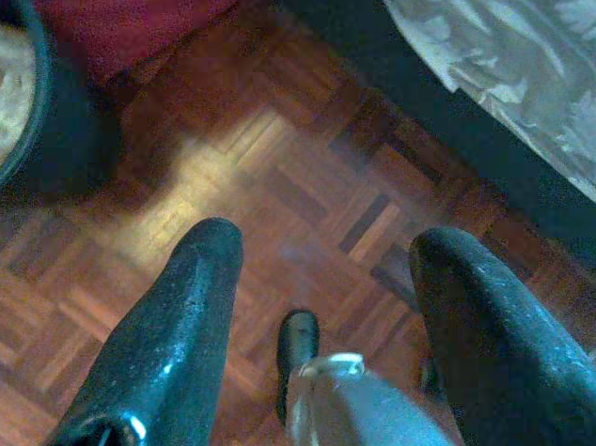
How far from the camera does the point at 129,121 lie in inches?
24.98

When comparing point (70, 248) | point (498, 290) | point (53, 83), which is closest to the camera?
point (498, 290)

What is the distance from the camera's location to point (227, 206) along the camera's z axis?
65.1cm

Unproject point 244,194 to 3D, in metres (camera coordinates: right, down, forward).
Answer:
(-0.091, -0.048, 0.651)

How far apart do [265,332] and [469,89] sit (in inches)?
19.28

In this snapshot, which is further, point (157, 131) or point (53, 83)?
point (157, 131)

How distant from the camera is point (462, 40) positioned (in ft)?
1.415

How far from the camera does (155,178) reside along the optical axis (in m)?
0.640

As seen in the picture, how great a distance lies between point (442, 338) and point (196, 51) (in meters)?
0.672

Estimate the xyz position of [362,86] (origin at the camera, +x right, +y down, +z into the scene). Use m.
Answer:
(0.112, -0.237, 0.659)

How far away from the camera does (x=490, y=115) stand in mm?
507

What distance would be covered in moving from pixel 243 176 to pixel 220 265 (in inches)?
23.09

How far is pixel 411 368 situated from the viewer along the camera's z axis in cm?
66.8

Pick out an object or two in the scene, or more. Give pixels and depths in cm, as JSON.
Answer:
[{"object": "floor", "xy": [232, 176], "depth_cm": 65.1}]

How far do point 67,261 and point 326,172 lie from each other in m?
0.460

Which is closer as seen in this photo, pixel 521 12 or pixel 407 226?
pixel 521 12

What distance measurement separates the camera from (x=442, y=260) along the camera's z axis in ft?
0.282

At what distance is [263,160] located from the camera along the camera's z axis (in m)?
0.655
